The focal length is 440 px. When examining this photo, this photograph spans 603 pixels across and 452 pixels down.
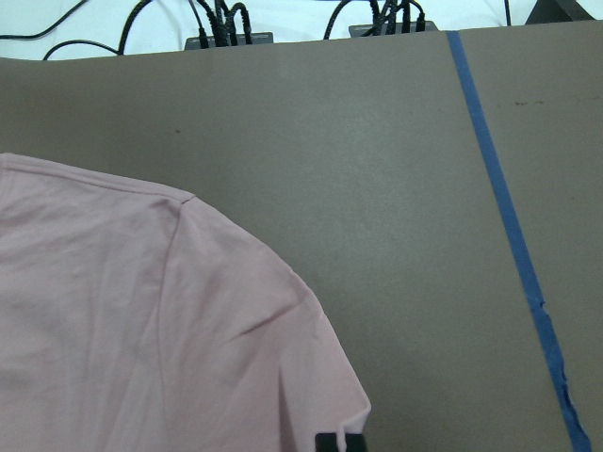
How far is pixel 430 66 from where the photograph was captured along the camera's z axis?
0.336m

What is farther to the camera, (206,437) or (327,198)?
(327,198)

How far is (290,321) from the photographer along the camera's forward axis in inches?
9.94

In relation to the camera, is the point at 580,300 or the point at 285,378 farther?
the point at 580,300

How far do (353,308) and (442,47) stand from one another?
22.4 cm

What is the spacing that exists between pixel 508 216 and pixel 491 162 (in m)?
0.041

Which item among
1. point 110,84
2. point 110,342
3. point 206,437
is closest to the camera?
point 206,437

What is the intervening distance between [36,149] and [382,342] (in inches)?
10.52

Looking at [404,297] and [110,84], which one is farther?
[110,84]

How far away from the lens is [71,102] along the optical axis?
322 mm

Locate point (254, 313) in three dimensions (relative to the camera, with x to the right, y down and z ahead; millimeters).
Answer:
(-28, 52, 255)

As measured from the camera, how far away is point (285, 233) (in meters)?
0.277

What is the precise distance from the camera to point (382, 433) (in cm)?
22.8

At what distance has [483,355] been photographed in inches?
9.64

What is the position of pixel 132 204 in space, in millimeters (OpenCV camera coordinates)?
(-110, -13, 282)

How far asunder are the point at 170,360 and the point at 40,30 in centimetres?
45.3

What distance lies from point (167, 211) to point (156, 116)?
80 mm

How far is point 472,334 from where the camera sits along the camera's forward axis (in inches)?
9.84

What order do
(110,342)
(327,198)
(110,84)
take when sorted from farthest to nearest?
(110,84)
(327,198)
(110,342)

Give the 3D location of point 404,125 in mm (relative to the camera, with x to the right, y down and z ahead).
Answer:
(73, -71, 312)

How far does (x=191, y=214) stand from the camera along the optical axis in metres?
0.279

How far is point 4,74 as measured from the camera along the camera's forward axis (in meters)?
0.332

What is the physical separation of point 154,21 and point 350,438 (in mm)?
499
